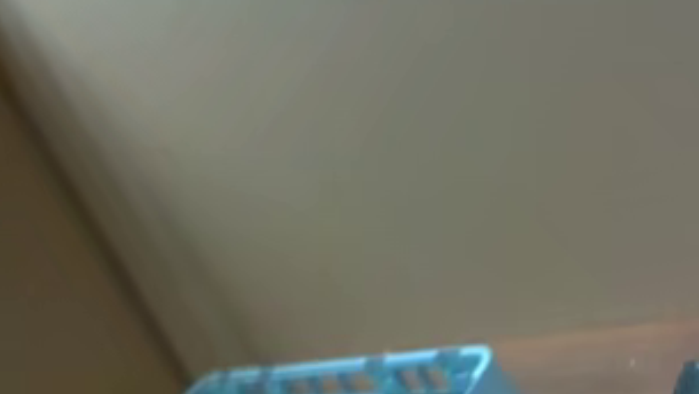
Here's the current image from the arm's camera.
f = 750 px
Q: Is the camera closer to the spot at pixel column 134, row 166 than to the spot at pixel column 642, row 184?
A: no
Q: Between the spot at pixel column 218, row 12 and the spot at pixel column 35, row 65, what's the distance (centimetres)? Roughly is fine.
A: 39
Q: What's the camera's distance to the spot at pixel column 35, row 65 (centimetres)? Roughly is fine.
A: 104
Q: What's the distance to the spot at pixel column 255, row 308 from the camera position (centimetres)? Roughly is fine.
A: 104
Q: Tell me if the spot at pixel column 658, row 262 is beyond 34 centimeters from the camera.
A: yes
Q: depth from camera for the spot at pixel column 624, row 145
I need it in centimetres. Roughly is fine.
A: 64
